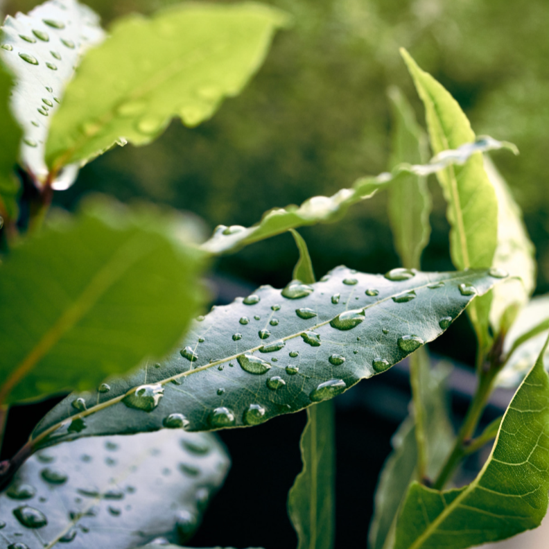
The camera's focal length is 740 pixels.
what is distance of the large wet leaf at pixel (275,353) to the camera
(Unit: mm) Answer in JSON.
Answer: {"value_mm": 126}
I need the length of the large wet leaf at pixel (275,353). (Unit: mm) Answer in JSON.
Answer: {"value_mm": 82}
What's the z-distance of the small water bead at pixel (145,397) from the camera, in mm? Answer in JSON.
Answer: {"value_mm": 120}
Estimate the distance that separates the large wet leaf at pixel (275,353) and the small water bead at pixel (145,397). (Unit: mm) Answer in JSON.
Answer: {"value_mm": 23}
